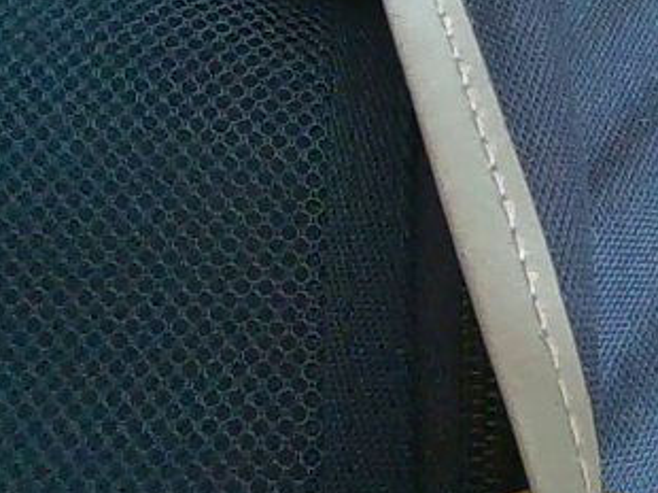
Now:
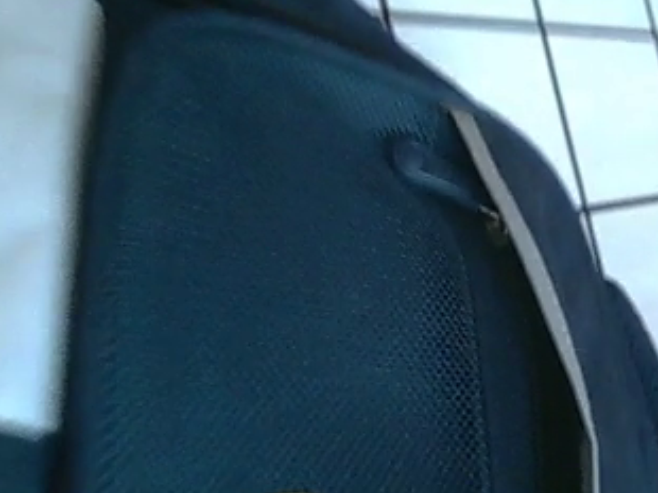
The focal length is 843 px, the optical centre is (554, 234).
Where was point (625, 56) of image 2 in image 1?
out of view
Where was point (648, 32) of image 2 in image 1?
out of view
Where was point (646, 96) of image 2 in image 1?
out of view
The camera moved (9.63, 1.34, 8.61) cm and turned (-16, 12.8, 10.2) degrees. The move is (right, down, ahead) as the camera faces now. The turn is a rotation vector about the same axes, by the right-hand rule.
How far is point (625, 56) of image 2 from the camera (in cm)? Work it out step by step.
Same point in image 1: out of view, so can't triangulate
Depth by eye ≈ 49.5 cm
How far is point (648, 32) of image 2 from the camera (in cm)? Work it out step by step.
Same point in image 1: out of view, so can't triangulate
Depth by eye ≈ 51.7 cm
